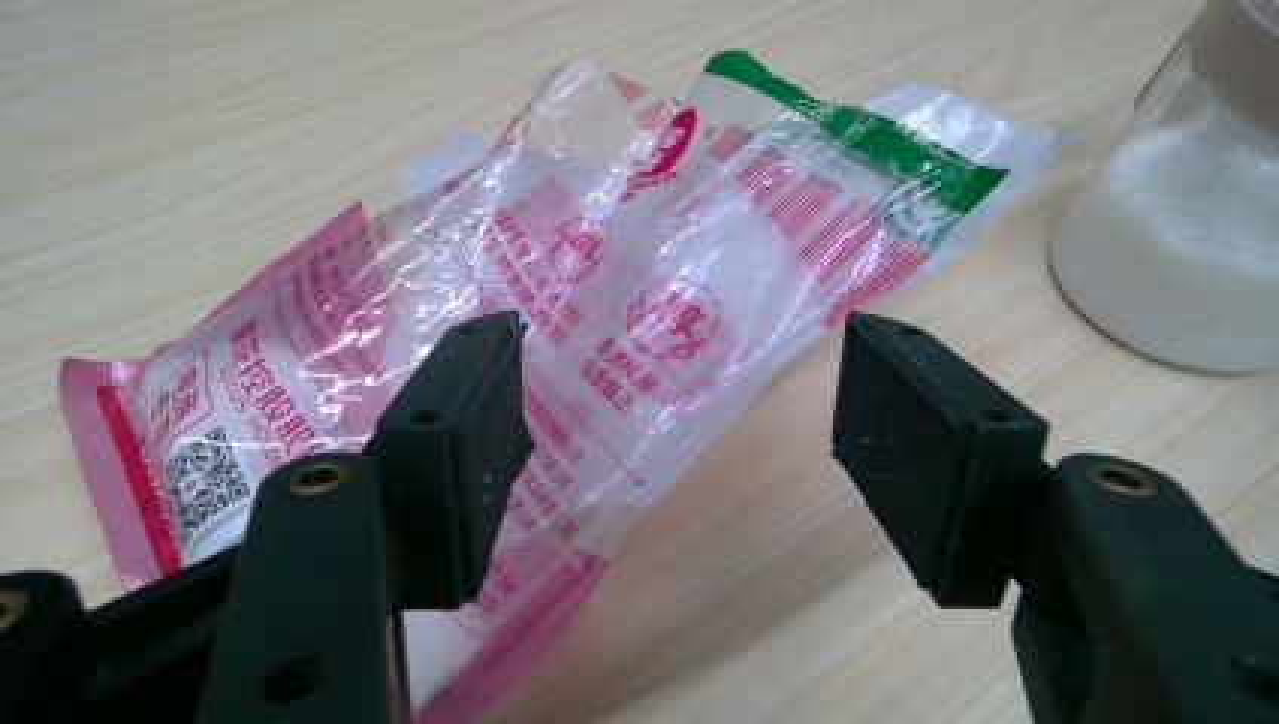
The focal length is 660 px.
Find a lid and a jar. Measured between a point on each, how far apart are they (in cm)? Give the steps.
Lid: pixel (1232, 37), depth ≈ 15.5 cm
Jar: pixel (1165, 239), depth ≈ 18.4 cm
Offset in the image plane ≈ 4.3 cm
Depth offset = 18.4 - 15.5 = 2.9 cm
Straight-line distance = √(offset in the image plane² + depth offset²) = √(4.3² + 2.9²) = 5.2 cm
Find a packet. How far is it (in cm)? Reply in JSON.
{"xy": [680, 230], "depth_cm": 15.1}
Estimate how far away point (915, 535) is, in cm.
8.7
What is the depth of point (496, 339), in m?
0.10
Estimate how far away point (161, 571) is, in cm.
15.9
